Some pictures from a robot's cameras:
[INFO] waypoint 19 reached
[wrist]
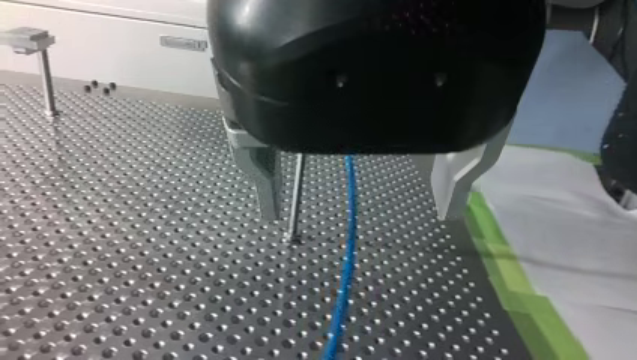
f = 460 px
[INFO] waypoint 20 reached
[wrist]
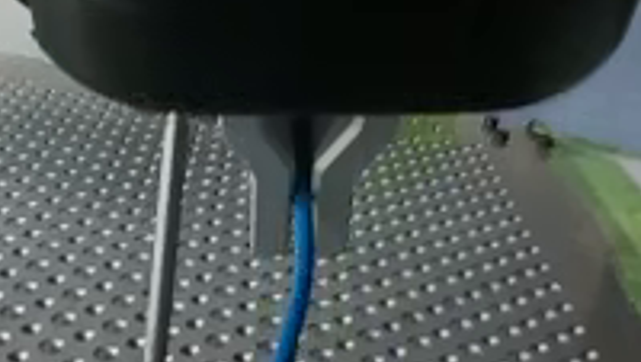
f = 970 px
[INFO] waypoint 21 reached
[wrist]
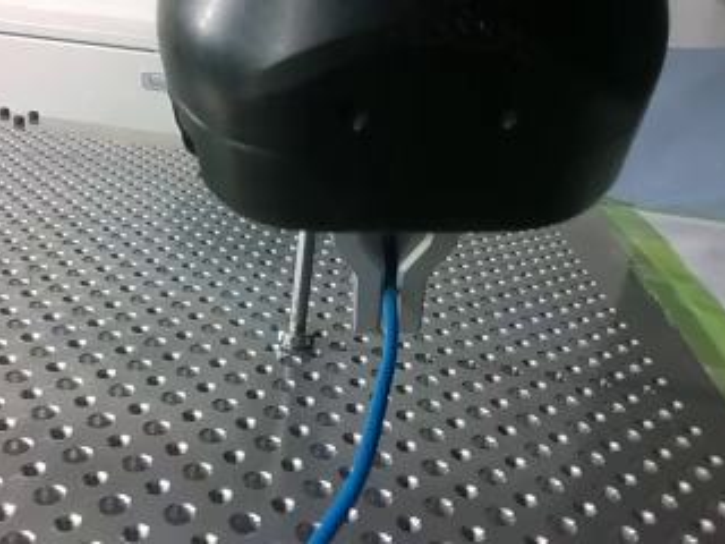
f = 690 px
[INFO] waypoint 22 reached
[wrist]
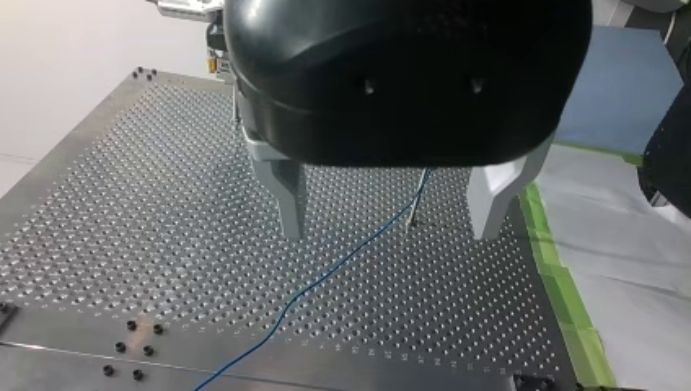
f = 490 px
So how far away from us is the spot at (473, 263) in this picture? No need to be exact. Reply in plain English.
Estimated at 74 centimetres.

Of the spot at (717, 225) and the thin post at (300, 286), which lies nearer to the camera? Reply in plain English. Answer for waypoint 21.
The closer one is the thin post at (300, 286).

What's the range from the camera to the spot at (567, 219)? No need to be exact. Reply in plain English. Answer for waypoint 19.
60 centimetres or so.

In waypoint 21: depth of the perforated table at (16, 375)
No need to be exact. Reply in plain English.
It's roughly 26 centimetres from the lens.

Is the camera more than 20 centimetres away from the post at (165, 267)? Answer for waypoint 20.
yes

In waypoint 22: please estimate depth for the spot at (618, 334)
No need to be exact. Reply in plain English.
67 centimetres.

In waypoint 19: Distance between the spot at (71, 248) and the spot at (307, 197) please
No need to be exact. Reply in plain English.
Just about 25 centimetres.

